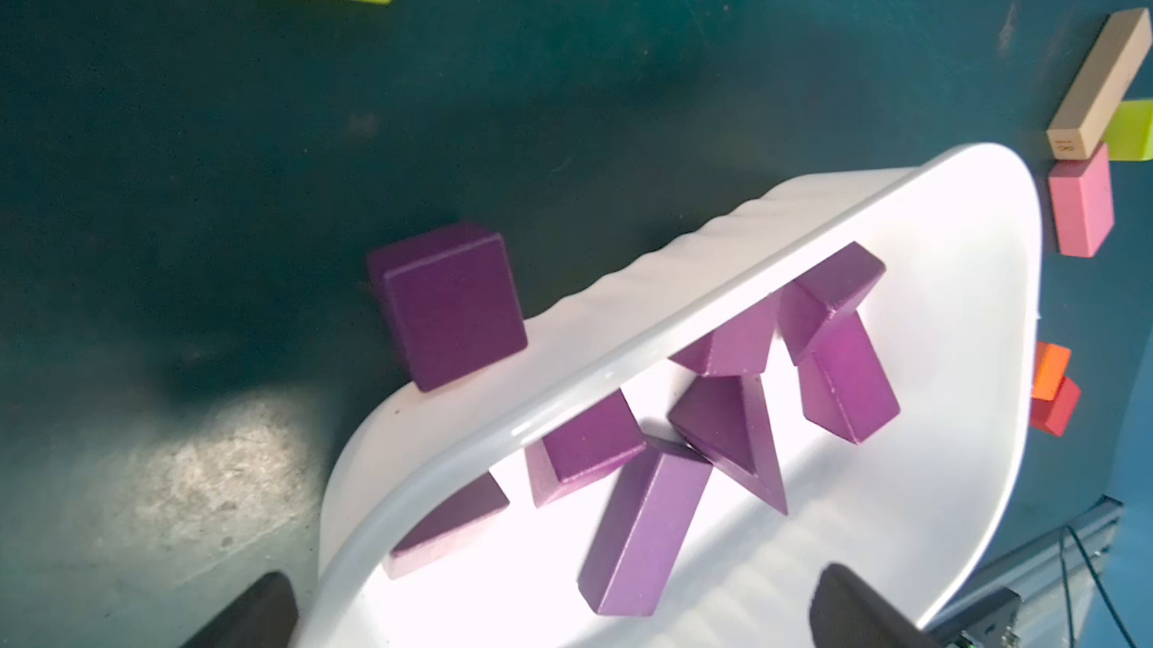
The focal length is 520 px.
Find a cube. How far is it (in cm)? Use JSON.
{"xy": [442, 276], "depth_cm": 11.6}
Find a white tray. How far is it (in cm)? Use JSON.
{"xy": [483, 630], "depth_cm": 17.8}
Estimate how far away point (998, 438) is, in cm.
19.8
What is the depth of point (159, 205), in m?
0.113
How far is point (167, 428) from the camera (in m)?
0.123
